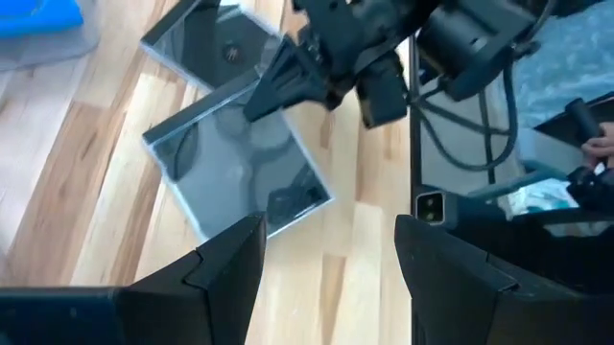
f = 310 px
need to line the fingers up with the blue case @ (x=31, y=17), which way, left or right? Format: JSON
=> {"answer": "left"}
Tell me the distance from the viewpoint to the blue case. Use millimeters. Format: JSON
=> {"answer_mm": 247}
